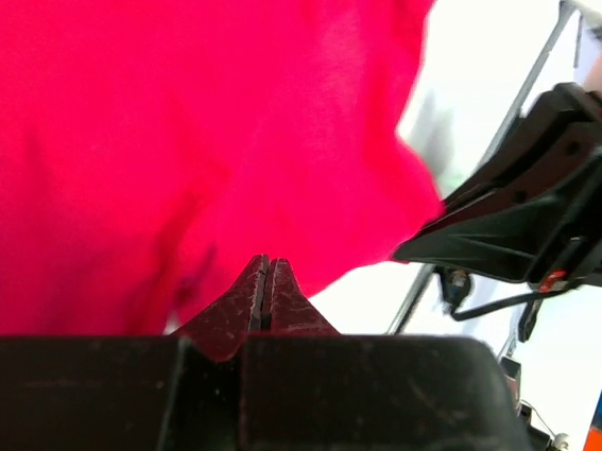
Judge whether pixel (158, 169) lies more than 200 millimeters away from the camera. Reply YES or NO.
NO
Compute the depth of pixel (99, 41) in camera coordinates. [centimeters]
10.8 centimeters
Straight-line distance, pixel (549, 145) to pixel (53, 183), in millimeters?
226 millimeters
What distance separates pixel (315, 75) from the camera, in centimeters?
17.6 centimeters
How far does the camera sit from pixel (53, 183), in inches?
4.2 inches
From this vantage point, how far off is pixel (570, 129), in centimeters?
20.1 centimeters
